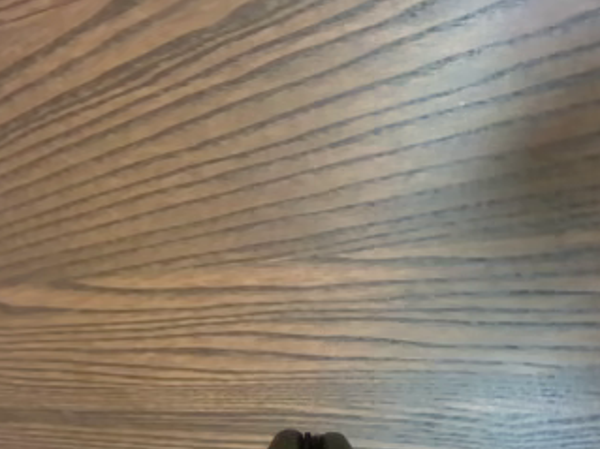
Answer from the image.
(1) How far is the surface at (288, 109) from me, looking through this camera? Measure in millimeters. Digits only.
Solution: 237
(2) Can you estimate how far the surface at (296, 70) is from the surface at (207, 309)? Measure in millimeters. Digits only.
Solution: 115
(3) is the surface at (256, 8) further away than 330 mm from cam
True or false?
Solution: False
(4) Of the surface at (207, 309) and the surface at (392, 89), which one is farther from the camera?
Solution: surface at (207, 309)
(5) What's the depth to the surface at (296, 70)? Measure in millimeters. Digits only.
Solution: 231
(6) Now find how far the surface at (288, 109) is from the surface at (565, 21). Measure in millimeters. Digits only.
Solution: 101
